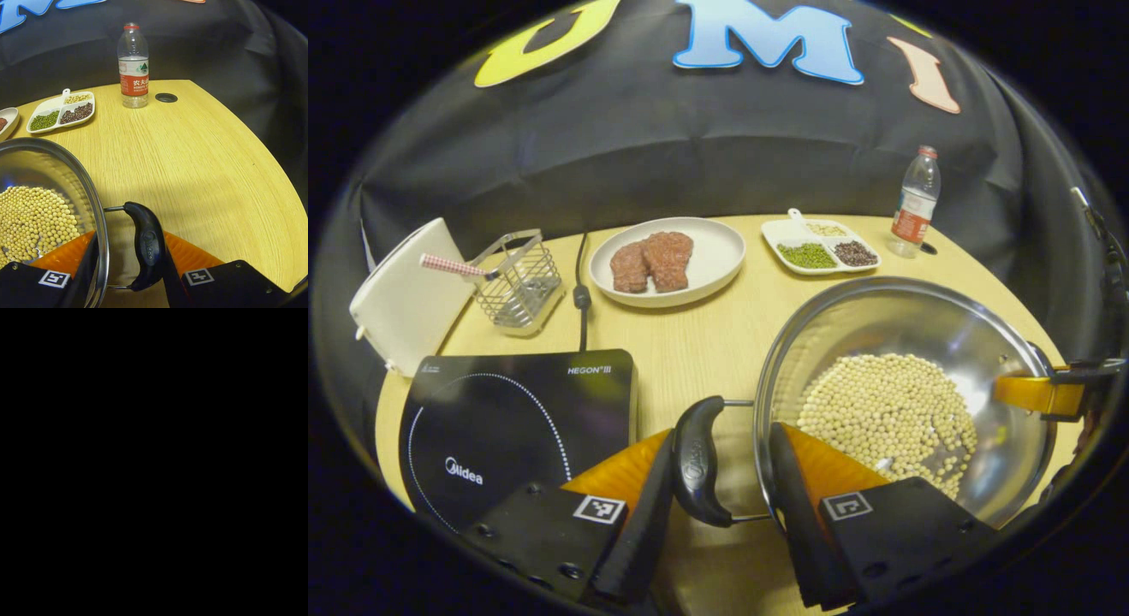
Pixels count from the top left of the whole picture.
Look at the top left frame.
### What distance separates the pot located at column 17, row 165 from the camera?
a: 17.0 cm
b: 10.6 cm
a

### How far does point column 78, row 87 sit from the pot located at column 17, row 165?
a: 35.6 cm
b: 22.6 cm
c: 14.3 cm
a

### farther from camera: point column 87, row 258 or point column 28, row 117?
a: point column 28, row 117
b: point column 87, row 258
a

### how far behind point column 41, row 226, depth-wise, is point column 9, row 88?
a: 28.8 cm
b: 16.6 cm
b

### Say which is more distant from the camera: point column 78, row 87 or point column 135, row 211.
a: point column 78, row 87
b: point column 135, row 211
a

